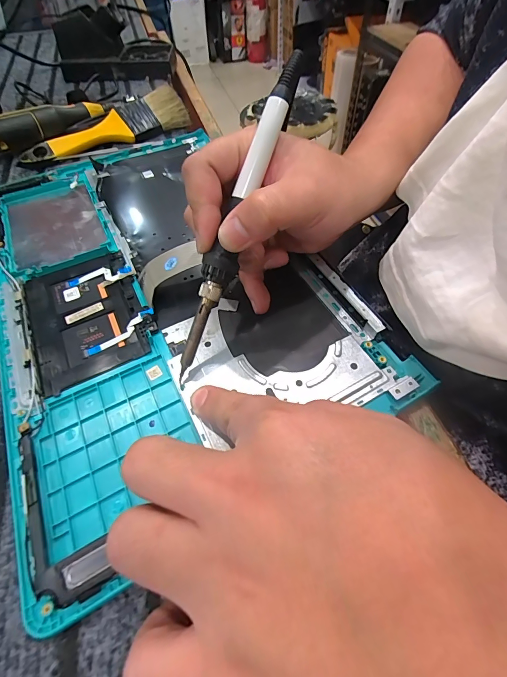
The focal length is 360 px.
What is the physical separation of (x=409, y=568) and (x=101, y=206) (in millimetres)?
333

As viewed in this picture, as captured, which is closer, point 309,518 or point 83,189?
point 309,518

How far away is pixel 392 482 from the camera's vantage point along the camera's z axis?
0.110 metres

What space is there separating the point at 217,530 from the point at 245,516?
0.036 ft

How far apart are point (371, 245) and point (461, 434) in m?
0.168

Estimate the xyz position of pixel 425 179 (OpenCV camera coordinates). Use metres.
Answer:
(0.118, -0.112, 0.229)

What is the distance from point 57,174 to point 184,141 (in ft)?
0.449

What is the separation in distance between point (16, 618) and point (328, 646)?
0.480 feet

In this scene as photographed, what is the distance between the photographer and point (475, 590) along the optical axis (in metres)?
0.095

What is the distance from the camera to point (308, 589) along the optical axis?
10.6 centimetres

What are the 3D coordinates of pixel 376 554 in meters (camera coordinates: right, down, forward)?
(0.032, 0.054, 0.102)

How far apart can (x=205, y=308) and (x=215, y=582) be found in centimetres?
12.9

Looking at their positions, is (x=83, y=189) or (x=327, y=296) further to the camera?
(x=83, y=189)

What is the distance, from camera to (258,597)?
11.2 centimetres

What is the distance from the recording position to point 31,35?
0.611 metres

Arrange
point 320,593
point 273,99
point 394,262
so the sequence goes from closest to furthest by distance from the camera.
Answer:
point 320,593
point 273,99
point 394,262

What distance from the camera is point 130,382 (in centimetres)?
22.7

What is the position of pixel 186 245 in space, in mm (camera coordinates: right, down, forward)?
(-50, -72, 257)

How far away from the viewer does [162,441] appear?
14.8 cm

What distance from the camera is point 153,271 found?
0.253m

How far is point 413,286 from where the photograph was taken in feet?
0.707

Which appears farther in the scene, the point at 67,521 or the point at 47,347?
the point at 47,347

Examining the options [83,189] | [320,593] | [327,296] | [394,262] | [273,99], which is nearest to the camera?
[320,593]
